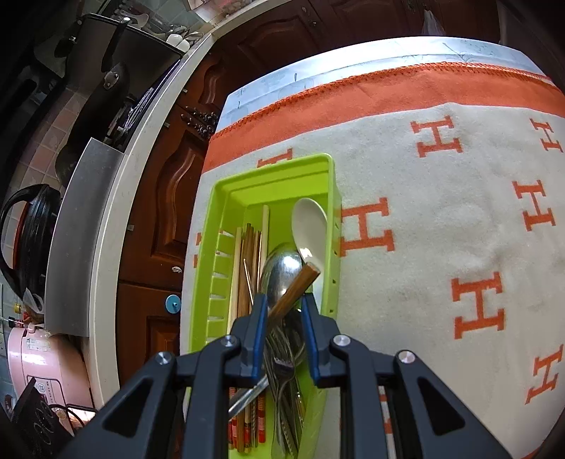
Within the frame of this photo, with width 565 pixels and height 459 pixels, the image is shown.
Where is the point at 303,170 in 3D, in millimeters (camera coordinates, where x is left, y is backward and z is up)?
(-15, -161, 57)

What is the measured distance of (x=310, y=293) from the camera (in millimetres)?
122

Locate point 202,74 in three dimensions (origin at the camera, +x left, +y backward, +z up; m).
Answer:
(0.235, -0.451, 0.491)

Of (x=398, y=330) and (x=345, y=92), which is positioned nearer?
(x=398, y=330)

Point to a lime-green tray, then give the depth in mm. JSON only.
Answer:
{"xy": [273, 169], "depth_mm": 167}

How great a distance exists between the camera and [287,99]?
0.25 metres

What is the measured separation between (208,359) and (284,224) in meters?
0.14

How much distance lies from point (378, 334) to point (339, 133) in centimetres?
18.8

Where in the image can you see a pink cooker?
(39, 357)

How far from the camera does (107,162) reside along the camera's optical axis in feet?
0.94

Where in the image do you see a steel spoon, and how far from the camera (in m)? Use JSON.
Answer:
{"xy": [283, 268], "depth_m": 0.175}

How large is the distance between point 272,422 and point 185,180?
458 mm

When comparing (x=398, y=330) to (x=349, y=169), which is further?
(x=349, y=169)

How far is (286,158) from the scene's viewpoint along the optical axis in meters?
0.22

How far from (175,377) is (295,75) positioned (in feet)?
1.27

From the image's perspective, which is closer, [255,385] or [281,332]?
[255,385]

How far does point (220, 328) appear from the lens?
0.19 meters

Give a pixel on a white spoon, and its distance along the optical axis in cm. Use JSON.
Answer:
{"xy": [309, 222], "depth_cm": 16.9}

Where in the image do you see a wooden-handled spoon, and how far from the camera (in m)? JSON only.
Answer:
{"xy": [300, 282], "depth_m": 0.114}

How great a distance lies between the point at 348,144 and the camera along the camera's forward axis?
0.615 ft

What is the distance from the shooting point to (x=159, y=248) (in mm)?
357

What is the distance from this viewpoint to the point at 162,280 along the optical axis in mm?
355
